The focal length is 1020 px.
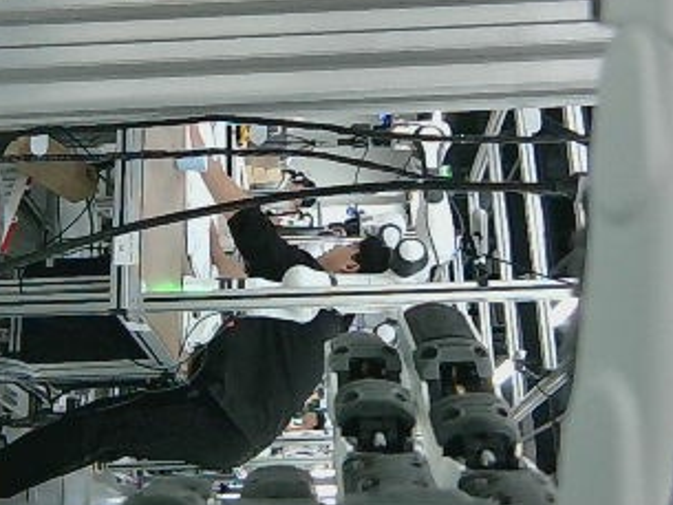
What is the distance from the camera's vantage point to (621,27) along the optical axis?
0.07 m

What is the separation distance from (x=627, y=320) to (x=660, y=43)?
1.8 cm

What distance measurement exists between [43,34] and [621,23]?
0.44m

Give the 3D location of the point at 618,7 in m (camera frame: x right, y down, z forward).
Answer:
(0.020, -0.017, 0.072)

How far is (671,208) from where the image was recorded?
6.5 centimetres

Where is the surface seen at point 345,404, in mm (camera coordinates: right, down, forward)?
(2, 33, 223)

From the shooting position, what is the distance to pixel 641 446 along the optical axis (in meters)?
0.06

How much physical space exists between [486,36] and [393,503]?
39.7 centimetres

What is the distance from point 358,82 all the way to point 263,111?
0.151 ft

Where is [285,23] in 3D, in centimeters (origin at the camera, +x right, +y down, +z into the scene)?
(-2.4, -10.7, 47.5)

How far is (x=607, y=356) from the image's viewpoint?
2.66 inches

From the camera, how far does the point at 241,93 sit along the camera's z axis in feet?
1.54

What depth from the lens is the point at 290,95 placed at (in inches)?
18.52

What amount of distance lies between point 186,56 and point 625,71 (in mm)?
417

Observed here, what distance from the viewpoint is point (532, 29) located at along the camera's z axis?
0.47 metres

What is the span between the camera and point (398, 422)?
209 millimetres

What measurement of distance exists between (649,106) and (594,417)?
0.02 meters

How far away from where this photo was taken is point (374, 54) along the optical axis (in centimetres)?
47.2
